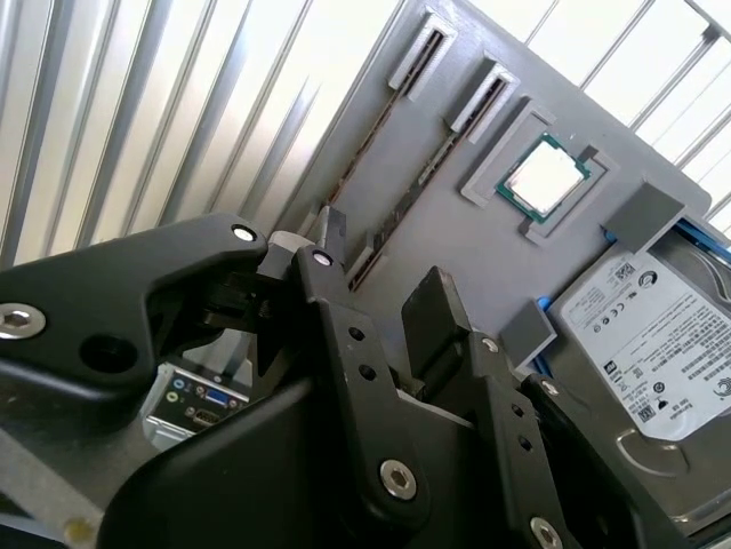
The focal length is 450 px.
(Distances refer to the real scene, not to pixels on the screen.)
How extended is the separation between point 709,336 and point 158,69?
289mm

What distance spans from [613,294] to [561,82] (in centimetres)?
11.5

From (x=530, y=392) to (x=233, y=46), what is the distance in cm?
21.1

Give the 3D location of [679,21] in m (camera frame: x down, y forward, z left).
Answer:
(-0.123, 0.218, -0.153)

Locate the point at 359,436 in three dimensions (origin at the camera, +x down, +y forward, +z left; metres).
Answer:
(0.024, 0.066, 0.001)

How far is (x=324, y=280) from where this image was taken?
10.7 centimetres

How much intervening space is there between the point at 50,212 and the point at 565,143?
0.986 feet

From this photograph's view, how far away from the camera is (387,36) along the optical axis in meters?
0.220

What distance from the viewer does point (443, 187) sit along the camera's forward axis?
25.2 cm

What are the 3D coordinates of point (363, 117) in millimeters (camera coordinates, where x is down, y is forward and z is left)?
(-82, 237, 0)

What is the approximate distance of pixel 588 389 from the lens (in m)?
0.232

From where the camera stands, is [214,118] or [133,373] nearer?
[133,373]

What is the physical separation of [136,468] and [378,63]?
214 mm

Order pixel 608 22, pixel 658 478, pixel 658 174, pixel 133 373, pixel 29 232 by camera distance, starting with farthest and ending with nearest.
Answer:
pixel 29 232 → pixel 658 174 → pixel 608 22 → pixel 658 478 → pixel 133 373

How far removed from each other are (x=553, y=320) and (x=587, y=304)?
24 mm

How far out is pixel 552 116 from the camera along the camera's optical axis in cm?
22.6

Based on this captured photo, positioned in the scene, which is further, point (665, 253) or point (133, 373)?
point (665, 253)

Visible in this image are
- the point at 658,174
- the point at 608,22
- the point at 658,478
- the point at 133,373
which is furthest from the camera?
the point at 658,174

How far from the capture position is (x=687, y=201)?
10.07 inches

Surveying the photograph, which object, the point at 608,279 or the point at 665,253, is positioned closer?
the point at 665,253

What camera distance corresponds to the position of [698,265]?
0.691 ft

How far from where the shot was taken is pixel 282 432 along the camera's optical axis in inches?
2.76

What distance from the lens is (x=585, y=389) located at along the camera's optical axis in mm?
233
